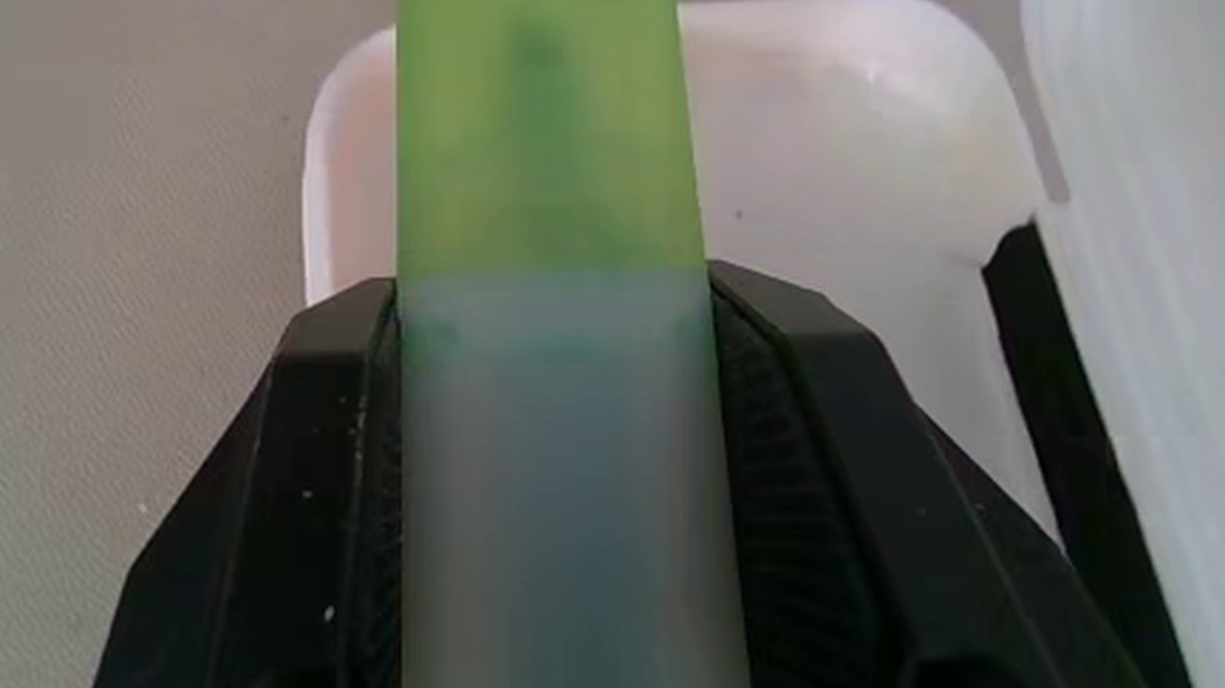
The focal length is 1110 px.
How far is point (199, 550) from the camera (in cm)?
6.3
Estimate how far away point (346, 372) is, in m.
0.07
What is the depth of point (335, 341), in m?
0.08
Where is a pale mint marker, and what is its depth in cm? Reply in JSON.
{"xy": [575, 669], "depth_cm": 7.6}
